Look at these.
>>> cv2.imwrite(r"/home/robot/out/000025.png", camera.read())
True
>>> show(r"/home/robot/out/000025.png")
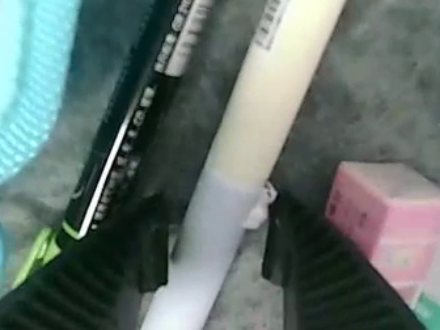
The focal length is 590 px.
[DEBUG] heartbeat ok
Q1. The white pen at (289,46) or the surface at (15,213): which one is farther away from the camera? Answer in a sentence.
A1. Of the white pen at (289,46) and the surface at (15,213), the more remote from the camera is the surface at (15,213).

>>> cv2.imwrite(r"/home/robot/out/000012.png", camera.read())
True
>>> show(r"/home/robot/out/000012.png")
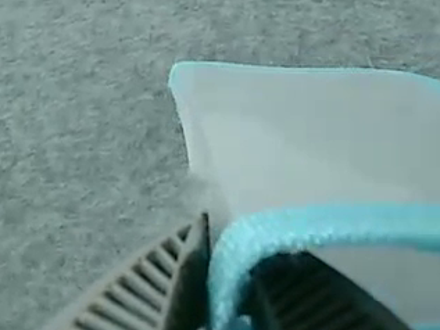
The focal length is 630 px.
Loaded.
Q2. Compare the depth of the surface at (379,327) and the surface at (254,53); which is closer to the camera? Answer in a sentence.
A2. Weighing the surface at (379,327) against the surface at (254,53) for camera distance, the nearer is the surface at (379,327).

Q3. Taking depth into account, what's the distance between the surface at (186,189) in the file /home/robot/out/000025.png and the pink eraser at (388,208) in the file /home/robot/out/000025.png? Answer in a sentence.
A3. The Euclidean distance from the surface at (186,189) in the file /home/robot/out/000025.png to the pink eraser at (388,208) in the file /home/robot/out/000025.png measures 4.1 cm.

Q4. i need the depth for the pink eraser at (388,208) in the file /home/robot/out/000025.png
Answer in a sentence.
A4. The distance between the camera and the pink eraser at (388,208) in the file /home/robot/out/000025.png comes out to 10.5 cm.

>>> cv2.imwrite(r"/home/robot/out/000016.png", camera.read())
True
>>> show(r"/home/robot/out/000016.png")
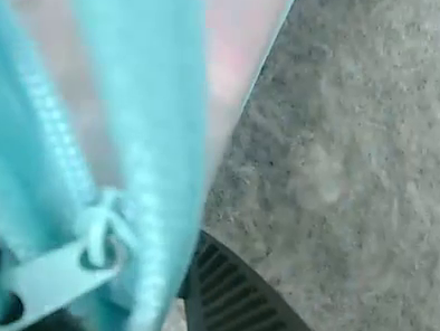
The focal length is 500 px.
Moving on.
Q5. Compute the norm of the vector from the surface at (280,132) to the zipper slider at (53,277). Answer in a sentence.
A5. The estimated distance from the zipper slider at (53,277) to the surface at (280,132) is 14.9 cm.

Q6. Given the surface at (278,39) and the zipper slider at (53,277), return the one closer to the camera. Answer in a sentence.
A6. The surface at (278,39) and the zipper slider at (53,277) differ in depth, and the closer of them is the zipper slider at (53,277).

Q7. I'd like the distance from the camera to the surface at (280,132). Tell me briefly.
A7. The surface at (280,132) sits 22.2 cm from the camera.

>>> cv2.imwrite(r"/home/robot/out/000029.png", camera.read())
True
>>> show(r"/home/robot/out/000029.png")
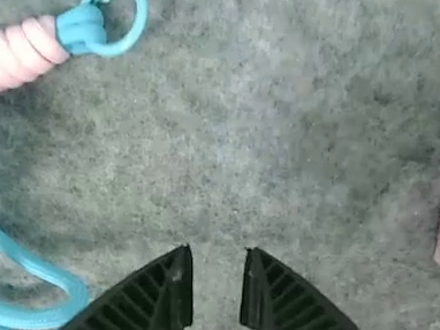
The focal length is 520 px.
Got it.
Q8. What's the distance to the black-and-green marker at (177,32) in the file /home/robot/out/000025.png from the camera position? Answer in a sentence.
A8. The camera is separated from the black-and-green marker at (177,32) in the file /home/robot/out/000025.png by 10.3 cm.

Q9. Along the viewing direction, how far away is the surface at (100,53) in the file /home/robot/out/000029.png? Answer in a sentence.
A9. The surface at (100,53) in the file /home/robot/out/000029.png is at a depth of 15.5 cm.

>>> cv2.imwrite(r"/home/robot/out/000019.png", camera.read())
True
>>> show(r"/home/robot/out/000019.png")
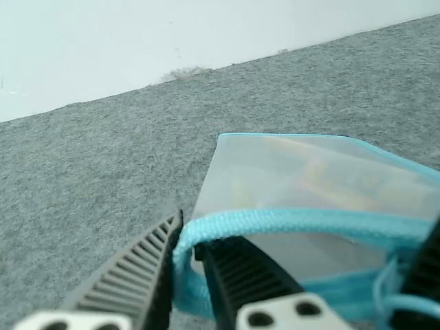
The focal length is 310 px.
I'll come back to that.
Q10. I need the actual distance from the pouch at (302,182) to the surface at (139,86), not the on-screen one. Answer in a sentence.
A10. The surface at (139,86) lies at a distance from the pouch at (302,182) of about 25.7 cm.

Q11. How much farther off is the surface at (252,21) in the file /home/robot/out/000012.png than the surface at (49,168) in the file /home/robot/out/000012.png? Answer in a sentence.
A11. Along the optical axis, the surface at (252,21) in the file /home/robot/out/000012.png is offset behind the surface at (49,168) in the file /home/robot/out/000012.png by 4.6 cm.

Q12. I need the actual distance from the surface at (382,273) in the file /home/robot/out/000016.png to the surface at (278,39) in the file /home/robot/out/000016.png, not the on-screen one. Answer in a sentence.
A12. The direct distance between the surface at (382,273) in the file /home/robot/out/000016.png and the surface at (278,39) in the file /home/robot/out/000016.png works out to 11.3 cm.

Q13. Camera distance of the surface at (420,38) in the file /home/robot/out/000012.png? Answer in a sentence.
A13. The camera is separated from the surface at (420,38) in the file /home/robot/out/000012.png by 32.2 cm.

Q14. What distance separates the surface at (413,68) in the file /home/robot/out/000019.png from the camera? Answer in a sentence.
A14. The estimated depth of the surface at (413,68) in the file /home/robot/out/000019.png from the camera is 36.1 cm.

